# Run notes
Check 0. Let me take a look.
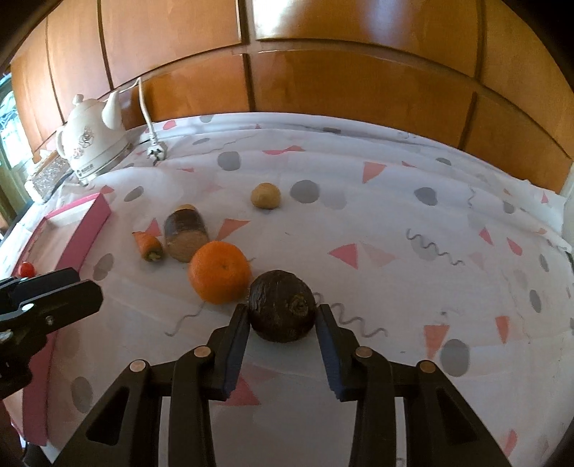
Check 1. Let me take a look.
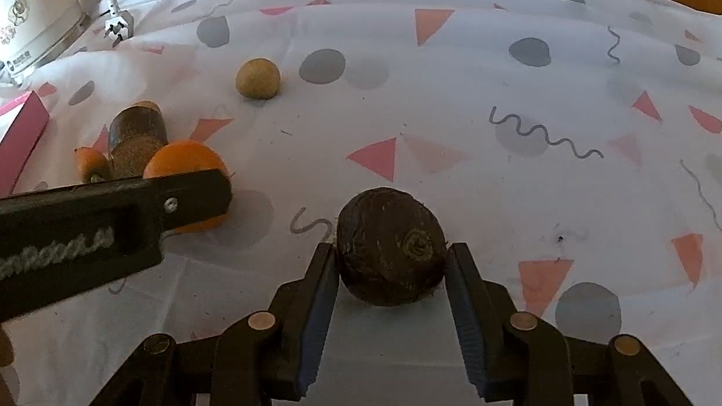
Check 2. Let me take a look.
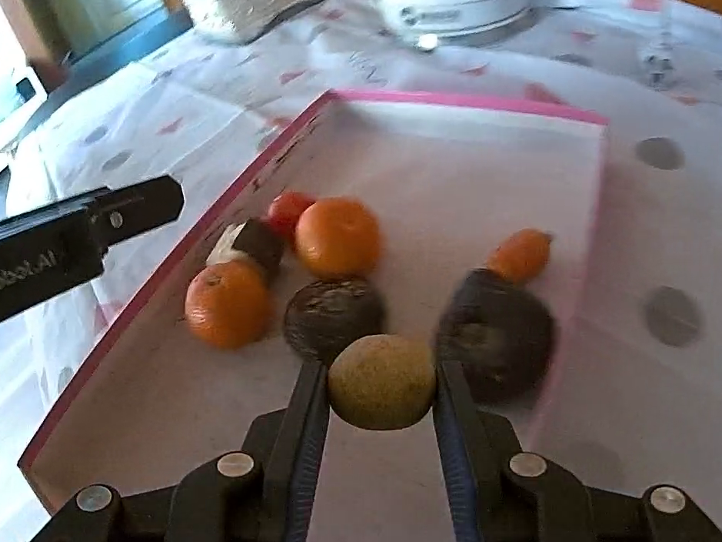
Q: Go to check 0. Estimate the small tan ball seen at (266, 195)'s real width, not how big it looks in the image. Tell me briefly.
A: I'd estimate 0.03 m.
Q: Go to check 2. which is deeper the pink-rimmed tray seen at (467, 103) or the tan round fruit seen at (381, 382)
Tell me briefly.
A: It's the pink-rimmed tray.
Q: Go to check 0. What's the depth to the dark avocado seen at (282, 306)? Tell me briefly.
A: Roughly 0.11 m from the viewpoint.
